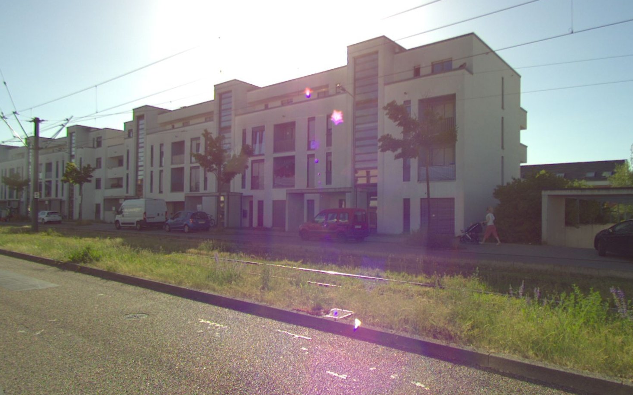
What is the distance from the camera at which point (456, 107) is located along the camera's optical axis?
84.8 ft

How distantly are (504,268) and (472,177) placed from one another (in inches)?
622

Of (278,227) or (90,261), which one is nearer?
(90,261)

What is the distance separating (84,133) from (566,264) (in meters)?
64.4

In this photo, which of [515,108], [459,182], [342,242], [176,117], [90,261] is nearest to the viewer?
[90,261]

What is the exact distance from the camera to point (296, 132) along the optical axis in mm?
34197

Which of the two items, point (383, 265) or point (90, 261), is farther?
point (383, 265)

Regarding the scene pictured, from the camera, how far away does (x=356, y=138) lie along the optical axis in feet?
103

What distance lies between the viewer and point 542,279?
9.61 meters

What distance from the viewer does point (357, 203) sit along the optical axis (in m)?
26.7

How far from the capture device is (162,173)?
46841mm

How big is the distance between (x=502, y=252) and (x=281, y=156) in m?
21.4

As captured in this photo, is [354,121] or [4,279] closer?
[4,279]

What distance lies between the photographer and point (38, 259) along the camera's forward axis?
1178cm

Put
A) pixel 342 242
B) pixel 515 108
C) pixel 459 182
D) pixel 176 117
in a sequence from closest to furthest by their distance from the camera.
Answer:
pixel 342 242
pixel 459 182
pixel 515 108
pixel 176 117

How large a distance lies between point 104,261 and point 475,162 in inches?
891

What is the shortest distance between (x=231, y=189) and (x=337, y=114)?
12906 mm

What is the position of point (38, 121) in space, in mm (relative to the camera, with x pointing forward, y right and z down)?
(27860, -17846, -4778)

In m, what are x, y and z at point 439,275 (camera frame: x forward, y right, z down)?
(10.08, 2.88, 1.76)

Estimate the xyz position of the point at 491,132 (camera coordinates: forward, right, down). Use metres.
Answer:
(29.41, 11.96, -4.28)

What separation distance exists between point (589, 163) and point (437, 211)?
174ft

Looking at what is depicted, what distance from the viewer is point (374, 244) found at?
21967mm

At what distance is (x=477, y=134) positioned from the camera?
89.9 ft
